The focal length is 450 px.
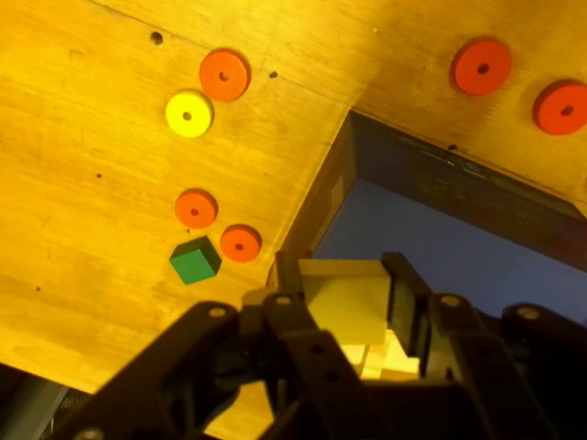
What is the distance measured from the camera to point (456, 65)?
30.9 centimetres

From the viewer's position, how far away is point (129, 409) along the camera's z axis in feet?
0.274

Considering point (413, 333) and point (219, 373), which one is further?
point (413, 333)

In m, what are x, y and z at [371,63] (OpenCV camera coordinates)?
(0.054, -0.109, 0.319)

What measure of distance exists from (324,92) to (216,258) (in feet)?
0.586

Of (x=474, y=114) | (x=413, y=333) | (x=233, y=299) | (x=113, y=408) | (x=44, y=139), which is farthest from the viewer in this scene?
(x=233, y=299)

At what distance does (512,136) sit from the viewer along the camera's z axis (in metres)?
0.339

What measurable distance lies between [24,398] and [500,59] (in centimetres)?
87.1

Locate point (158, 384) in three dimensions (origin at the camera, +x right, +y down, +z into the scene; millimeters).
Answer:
(-28, 34, 90)

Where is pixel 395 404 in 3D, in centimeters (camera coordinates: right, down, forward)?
(2.0, 3.7, 9.1)

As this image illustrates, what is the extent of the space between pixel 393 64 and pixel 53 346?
471mm

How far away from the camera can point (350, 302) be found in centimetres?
15.7

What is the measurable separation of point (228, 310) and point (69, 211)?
34.6cm

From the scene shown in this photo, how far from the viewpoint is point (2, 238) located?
1.406 ft

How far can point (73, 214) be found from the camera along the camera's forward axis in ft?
1.337

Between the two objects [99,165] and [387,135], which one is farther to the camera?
[99,165]

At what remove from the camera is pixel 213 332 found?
109 mm

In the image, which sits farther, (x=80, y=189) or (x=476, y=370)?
(x=80, y=189)

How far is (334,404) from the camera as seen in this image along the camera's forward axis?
8.0 cm

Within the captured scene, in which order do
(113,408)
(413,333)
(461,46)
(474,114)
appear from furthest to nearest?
(474,114)
(461,46)
(413,333)
(113,408)

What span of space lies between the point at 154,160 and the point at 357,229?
7.96 inches

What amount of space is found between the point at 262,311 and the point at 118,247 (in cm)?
33.9

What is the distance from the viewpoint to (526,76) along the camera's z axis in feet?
1.039
